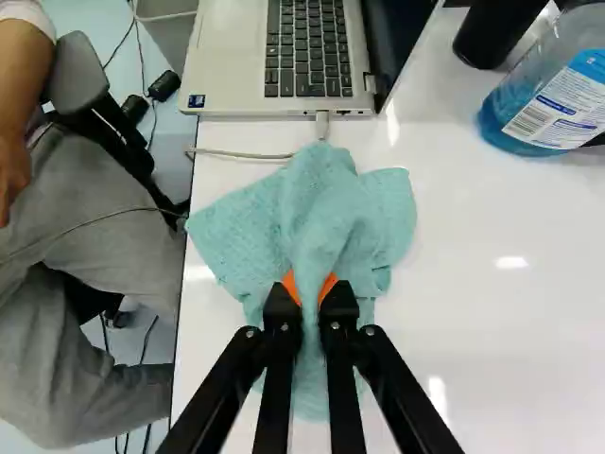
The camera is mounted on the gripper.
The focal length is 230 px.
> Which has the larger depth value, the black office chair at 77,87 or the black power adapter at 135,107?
black power adapter
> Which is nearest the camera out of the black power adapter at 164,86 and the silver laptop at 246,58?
silver laptop
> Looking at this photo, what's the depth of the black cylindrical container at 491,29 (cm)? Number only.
25.0
